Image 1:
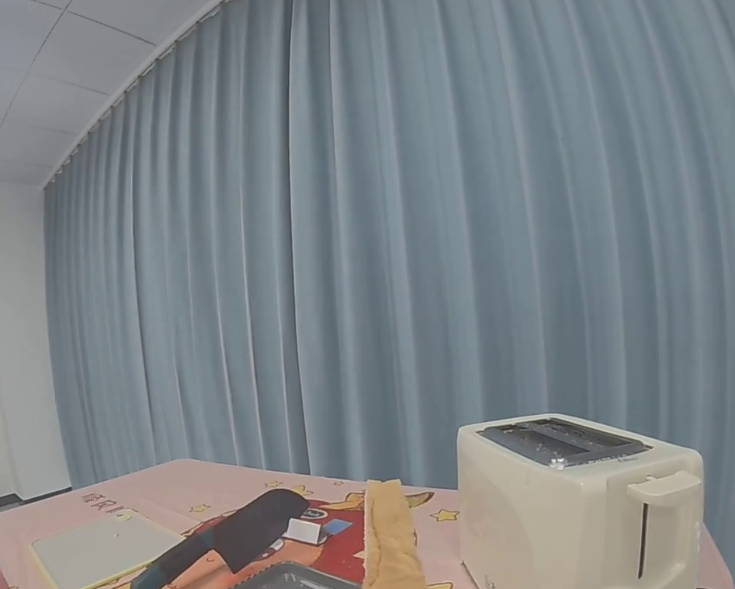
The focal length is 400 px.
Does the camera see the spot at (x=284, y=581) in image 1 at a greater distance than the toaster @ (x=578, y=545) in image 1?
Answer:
Yep
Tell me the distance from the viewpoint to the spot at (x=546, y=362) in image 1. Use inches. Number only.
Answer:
39.1
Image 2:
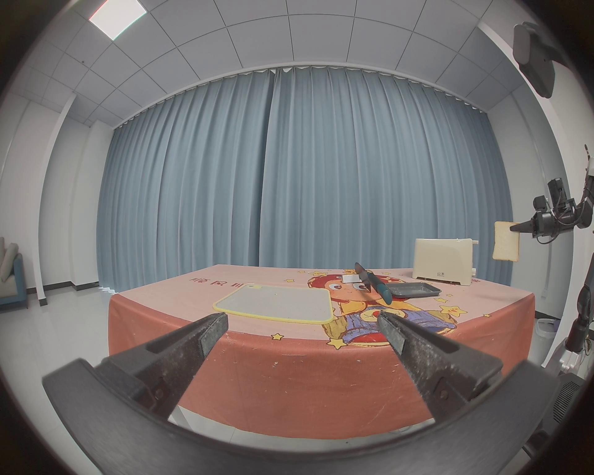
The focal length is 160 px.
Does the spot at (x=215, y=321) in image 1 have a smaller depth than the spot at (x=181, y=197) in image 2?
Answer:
Nope
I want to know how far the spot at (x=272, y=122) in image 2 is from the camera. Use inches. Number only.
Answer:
51.0
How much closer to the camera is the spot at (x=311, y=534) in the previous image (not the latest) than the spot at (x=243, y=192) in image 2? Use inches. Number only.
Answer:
33.7
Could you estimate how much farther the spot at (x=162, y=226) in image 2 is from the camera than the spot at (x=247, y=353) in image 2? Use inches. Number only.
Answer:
47.7
